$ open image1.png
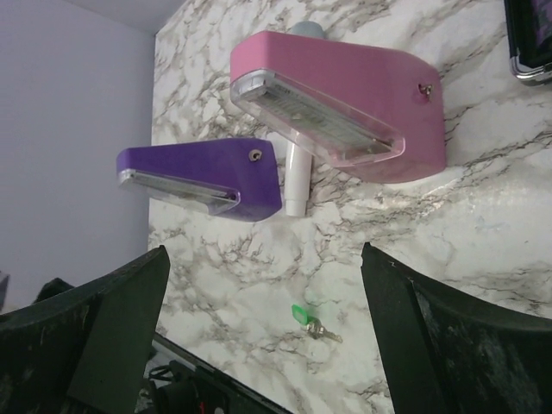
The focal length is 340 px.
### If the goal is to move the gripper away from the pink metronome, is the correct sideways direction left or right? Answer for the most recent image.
Left

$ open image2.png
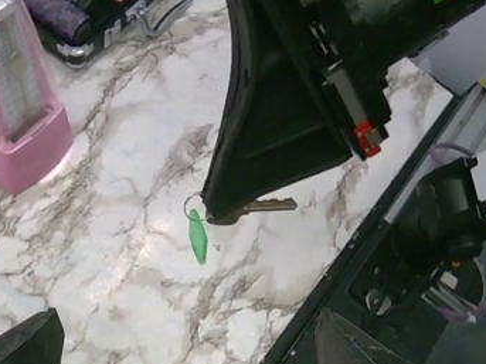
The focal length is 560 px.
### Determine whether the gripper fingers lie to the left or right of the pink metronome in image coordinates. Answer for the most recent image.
Right

